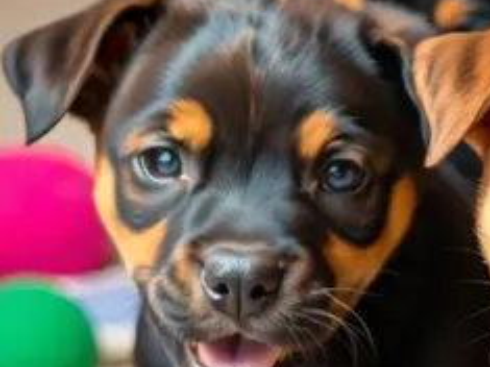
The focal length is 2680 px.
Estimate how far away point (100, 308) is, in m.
4.23
